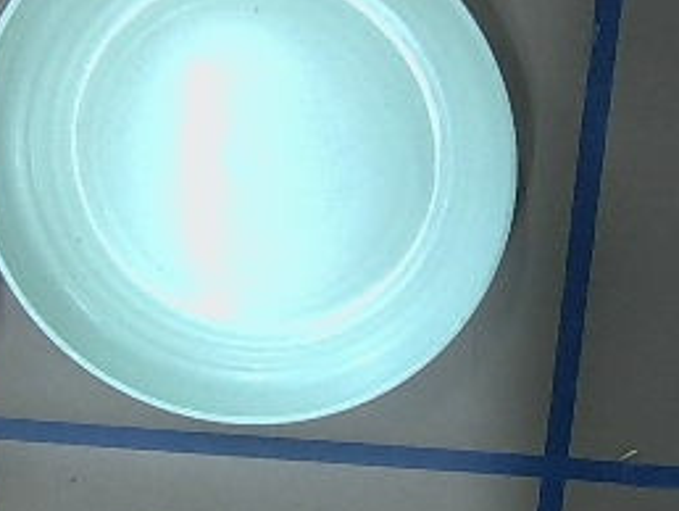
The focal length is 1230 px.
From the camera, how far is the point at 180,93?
0.459 m

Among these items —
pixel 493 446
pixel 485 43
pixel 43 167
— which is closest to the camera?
pixel 485 43

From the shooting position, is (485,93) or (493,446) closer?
(485,93)

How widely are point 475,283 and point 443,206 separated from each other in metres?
0.031

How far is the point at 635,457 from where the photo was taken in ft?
1.621

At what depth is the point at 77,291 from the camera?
477mm

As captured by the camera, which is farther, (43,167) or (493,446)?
(493,446)

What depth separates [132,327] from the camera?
481 millimetres

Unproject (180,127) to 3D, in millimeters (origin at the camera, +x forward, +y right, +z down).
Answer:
(463, -59, -47)

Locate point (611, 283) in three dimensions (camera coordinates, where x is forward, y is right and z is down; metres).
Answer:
(0.473, 0.106, 0.011)

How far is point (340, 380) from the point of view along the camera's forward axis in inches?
18.67

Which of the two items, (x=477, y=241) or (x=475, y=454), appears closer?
(x=477, y=241)

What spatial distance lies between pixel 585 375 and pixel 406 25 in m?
0.157

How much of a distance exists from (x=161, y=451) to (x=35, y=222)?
0.360ft

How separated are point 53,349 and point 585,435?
0.709 feet

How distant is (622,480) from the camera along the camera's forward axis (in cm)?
49.8

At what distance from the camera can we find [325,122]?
45.7cm

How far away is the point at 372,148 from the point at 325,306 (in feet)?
0.213

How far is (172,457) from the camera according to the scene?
0.513 meters

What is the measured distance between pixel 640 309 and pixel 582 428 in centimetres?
5.5

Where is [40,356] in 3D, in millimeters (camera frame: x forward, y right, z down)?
(505, -119, 40)

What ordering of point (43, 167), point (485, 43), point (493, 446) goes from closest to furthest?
point (485, 43)
point (43, 167)
point (493, 446)

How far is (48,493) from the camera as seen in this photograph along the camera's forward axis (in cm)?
52.3
